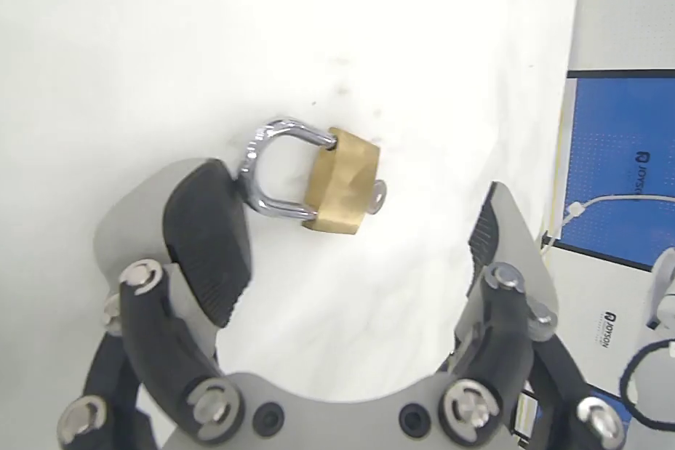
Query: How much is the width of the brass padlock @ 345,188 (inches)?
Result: That'd be about 1.6 inches.
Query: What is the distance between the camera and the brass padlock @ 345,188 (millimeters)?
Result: It's 161 millimeters away.
